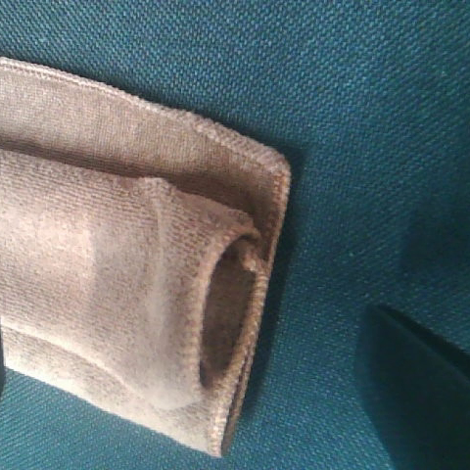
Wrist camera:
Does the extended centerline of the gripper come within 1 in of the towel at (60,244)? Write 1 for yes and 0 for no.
0
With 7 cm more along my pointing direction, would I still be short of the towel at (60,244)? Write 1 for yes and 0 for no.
0
